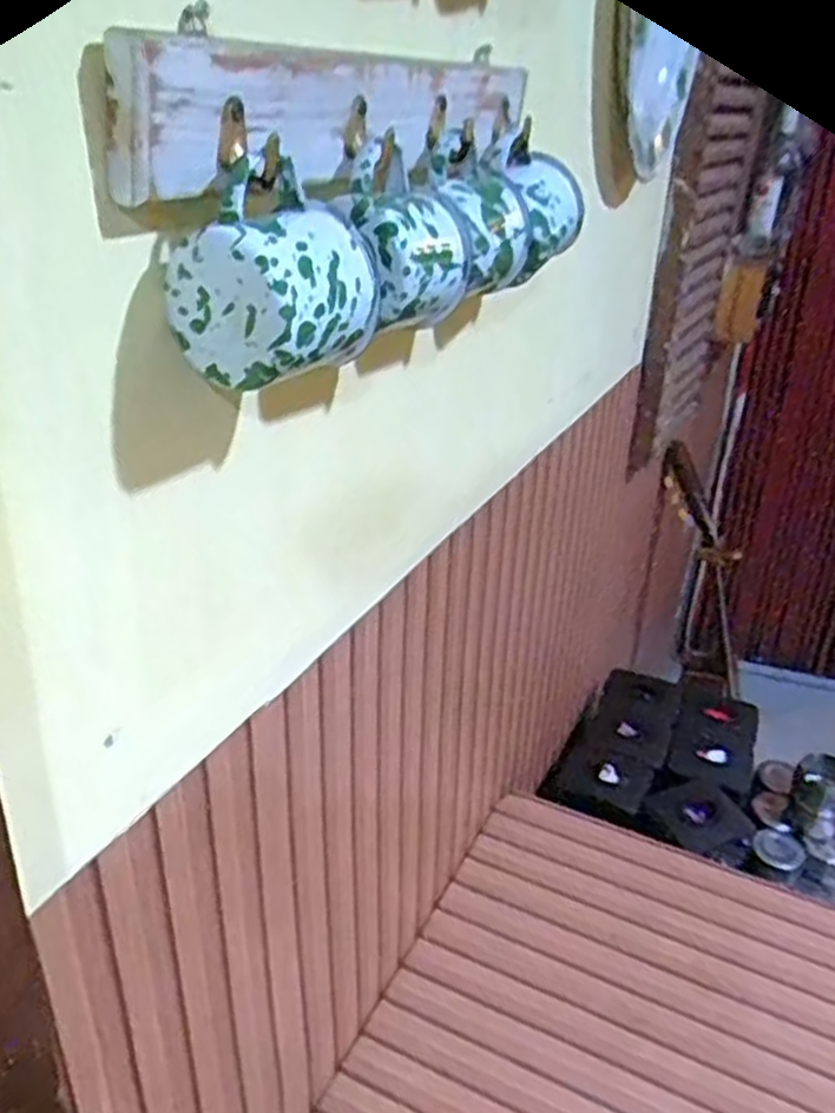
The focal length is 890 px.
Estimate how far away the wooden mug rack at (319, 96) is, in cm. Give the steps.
Opposite edges: (106, 115), (521, 115)
Physical span ≈ 22.5 cm
Span in the image = 521 − 106 = 415 px
Depth = focal length × physical span ÷ span in the image = 890 × 22.5 ÷ 415 = 48.3 cm
